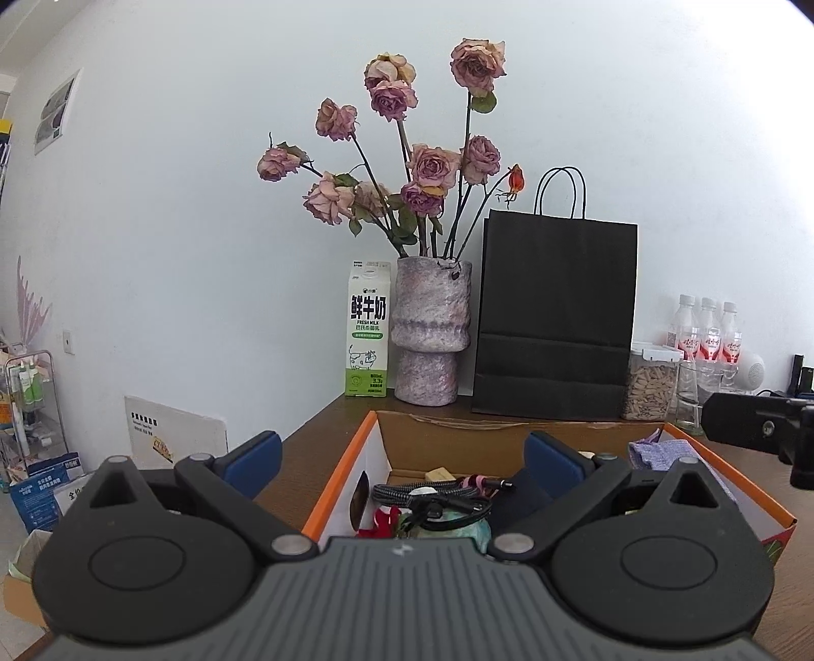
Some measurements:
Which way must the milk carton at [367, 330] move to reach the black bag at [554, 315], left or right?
right
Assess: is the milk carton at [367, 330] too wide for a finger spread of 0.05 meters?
yes
